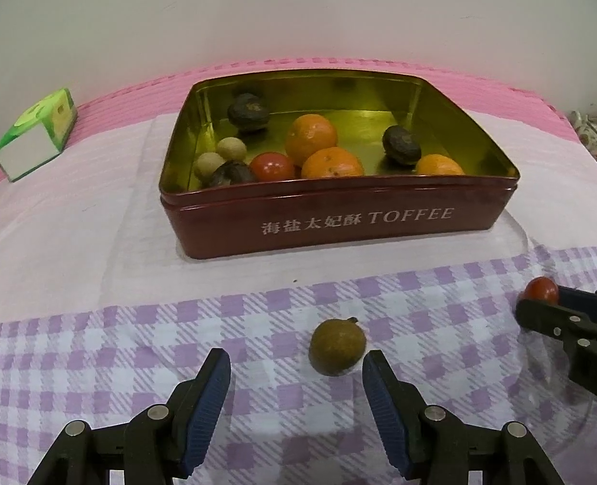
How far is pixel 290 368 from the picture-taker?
0.134m

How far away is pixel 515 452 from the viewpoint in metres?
0.046

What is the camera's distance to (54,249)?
181mm

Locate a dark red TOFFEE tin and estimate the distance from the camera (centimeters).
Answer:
(341, 227), 17.2 centimeters

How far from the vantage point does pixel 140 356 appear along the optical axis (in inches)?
5.28

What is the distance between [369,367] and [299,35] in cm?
47.3

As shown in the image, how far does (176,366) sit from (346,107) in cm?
28.7

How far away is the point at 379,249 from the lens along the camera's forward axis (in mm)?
180

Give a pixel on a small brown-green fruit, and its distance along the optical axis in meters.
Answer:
(336, 347), 0.121 meters

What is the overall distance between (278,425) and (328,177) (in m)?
0.121

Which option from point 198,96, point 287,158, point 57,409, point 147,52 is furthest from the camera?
point 147,52

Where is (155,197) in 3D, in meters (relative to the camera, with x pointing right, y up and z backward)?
(-0.112, 0.038, -0.212)

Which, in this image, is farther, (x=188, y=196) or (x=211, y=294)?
(x=211, y=294)

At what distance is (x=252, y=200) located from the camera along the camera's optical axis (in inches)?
5.73

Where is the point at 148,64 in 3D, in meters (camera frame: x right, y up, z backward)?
(-0.236, 0.296, -0.369)

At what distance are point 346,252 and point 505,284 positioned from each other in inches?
4.52

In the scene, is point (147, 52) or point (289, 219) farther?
point (147, 52)

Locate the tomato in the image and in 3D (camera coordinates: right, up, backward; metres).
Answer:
(542, 289), at (0.154, -0.024, -0.138)

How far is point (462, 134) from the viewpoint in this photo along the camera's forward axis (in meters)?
0.226

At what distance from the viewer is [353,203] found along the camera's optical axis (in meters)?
0.157
